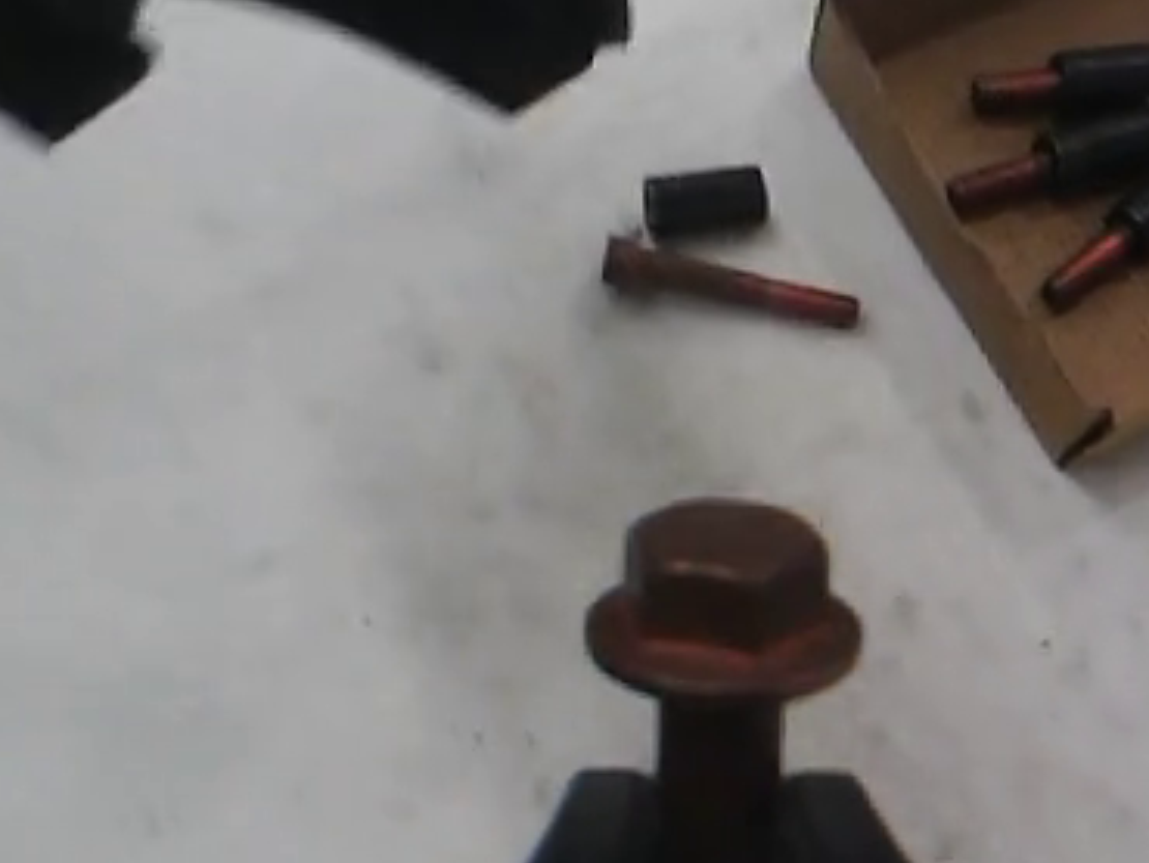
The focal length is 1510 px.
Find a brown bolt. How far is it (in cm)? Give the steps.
Location: (635, 271)
Endpoints: (603, 260), (856, 323)
Size in pixels = sqrt((856 - 603)^2 + (323 - 260)^2) = 261 px
Physical size: about 7.4 cm
Distance from the camera = focal length * physical size / size in pixels = 1510 * 7.4 / 261 = 42.8 cm
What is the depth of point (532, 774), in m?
0.38
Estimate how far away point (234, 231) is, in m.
0.43
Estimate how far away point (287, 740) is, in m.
0.38
